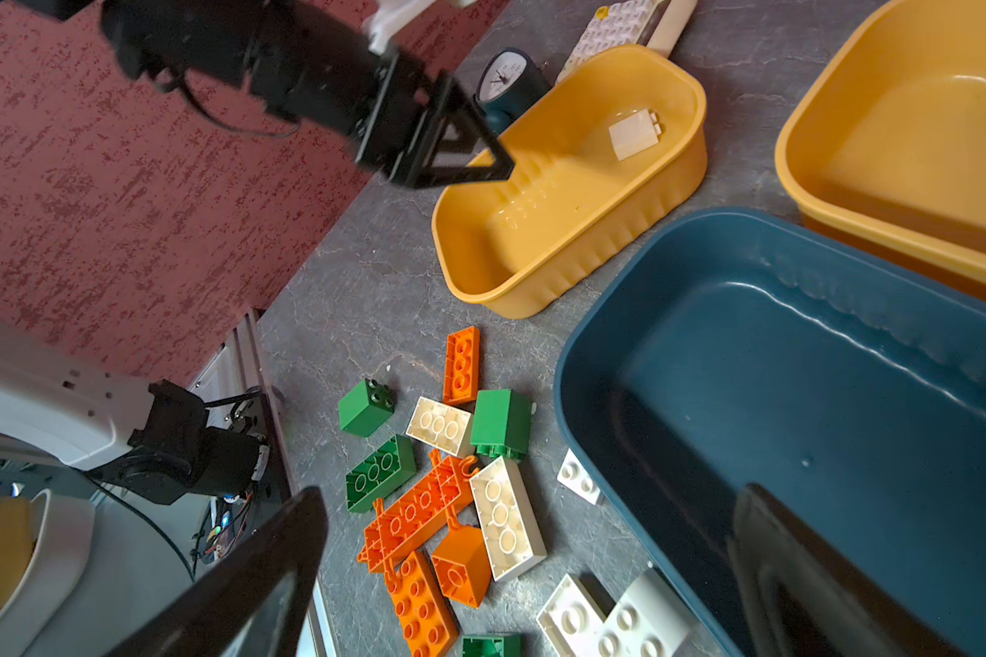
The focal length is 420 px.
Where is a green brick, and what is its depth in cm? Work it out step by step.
Position in the image: (383, 473)
Endpoints: (346, 502), (412, 448)
Apparent size = √((412 - 346)² + (502 - 448)²) = 85 px
True size ≈ 7.5 cm
Distance from the camera = focal length · true size / apparent size = 420 · 7.5 / 85 = 37.1 cm
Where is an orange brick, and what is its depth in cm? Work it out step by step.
Position in the image: (461, 375)
Endpoints: (459, 404), (465, 329)
Apparent size = √((465 - 459)² + (404 - 329)²) = 75 px
True size ≈ 6.9 cm
Distance from the camera = focal length · true size / apparent size = 420 · 6.9 / 75 = 38.6 cm
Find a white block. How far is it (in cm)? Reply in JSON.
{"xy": [514, 544], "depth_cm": 26.8}
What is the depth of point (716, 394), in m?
0.260
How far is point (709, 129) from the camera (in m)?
0.361
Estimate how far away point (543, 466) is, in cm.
30.6
